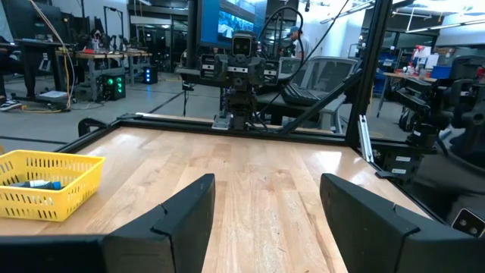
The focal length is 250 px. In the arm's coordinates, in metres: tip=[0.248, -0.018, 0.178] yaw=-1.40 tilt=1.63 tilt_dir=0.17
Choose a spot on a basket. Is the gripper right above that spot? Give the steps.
Basket: pixel (27, 203)
Going straight down, the gripper lands: below the picture
Gap right in the picture ~ -0.282 m
Gap up in the picture ~ 0.182 m
Picture right, in the arm's axes = (cos(yaw), sin(yaw)) = (cos(-1.40), sin(-1.40)) = (0.170, -0.985)
Picture up, in the arm's axes = (-sin(yaw), cos(yaw)) = (0.985, 0.170)
Move = gap right * picture right + gap up * picture up = -0.282 * (0.170, -0.985) + 0.182 * (0.985, 0.170) = (0.131, 0.309) m
New position = tip + move = (0.248, -0.018) + (0.131, 0.309) = (0.379, 0.291) m
Length of the move = sqrt(0.131**2 + 0.309**2) = 0.336 m
Lined up (within 0.02 m)? 0.336 >= 0.02, so no
